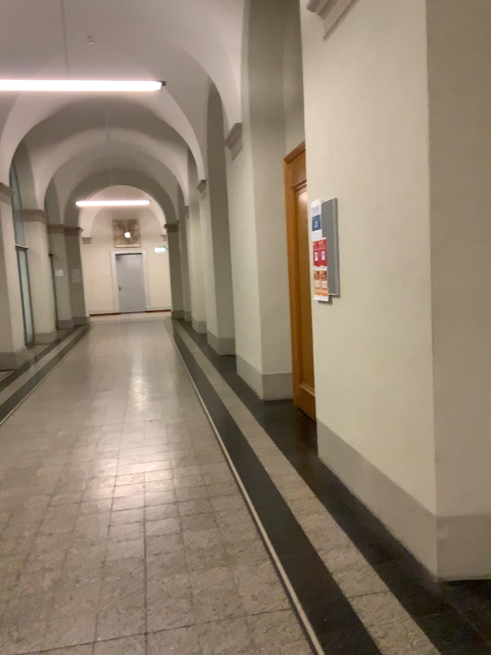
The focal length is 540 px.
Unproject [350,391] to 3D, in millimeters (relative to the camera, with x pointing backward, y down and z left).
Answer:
(-3279, 432, -643)

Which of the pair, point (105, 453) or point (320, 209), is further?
point (105, 453)

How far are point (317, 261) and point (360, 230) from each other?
74cm

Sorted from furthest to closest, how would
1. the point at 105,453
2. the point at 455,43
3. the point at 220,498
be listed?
the point at 105,453 > the point at 220,498 > the point at 455,43

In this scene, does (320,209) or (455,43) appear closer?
(455,43)

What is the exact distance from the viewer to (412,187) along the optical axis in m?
2.37

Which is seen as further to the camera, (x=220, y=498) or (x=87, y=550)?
(x=220, y=498)

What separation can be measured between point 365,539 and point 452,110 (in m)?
2.08

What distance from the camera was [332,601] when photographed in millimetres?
2283

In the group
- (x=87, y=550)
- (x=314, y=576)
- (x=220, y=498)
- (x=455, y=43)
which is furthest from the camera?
(x=220, y=498)

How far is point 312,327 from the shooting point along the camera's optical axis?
4070 mm

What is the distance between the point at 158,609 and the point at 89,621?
28cm

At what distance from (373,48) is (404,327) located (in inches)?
54.4

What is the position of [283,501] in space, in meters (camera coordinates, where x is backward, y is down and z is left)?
(-3.29, 1.10, -0.24)

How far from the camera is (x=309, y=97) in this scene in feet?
12.1

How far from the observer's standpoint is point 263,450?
422 centimetres

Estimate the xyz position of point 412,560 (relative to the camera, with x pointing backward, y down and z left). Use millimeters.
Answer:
(-2535, 1126, -785)

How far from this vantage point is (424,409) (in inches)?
94.5

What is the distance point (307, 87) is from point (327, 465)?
8.63 ft

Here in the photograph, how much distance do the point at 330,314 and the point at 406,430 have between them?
3.84 feet

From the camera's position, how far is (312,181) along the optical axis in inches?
145

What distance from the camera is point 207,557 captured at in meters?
2.68

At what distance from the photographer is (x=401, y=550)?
2.63 meters
